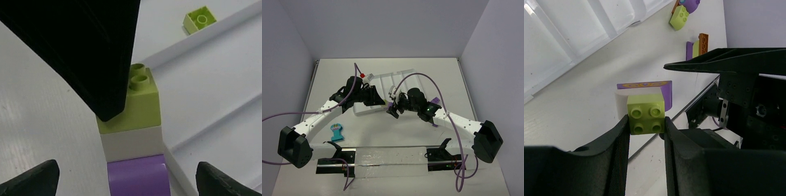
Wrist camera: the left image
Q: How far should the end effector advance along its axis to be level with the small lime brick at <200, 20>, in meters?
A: ~0.263 meters
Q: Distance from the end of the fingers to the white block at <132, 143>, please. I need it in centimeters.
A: ~1.5 centimeters
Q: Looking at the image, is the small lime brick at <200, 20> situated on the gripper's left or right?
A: right
